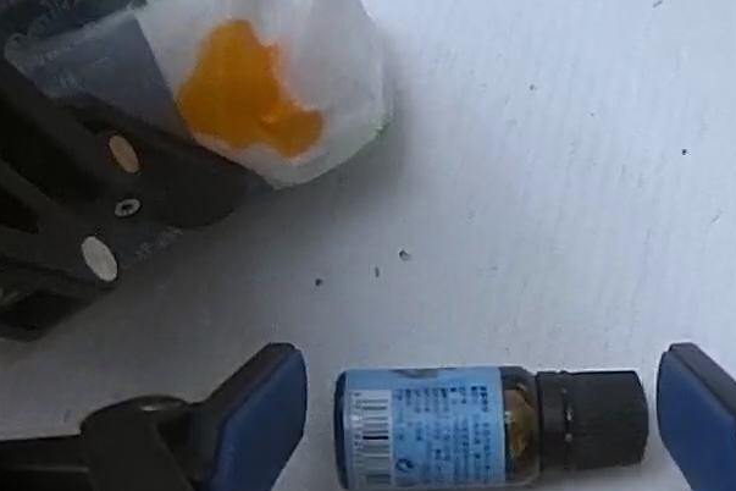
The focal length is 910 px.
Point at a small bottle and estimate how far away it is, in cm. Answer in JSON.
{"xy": [407, 426], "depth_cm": 16.5}
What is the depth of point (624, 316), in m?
0.204
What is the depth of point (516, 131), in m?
0.224
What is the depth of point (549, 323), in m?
0.203
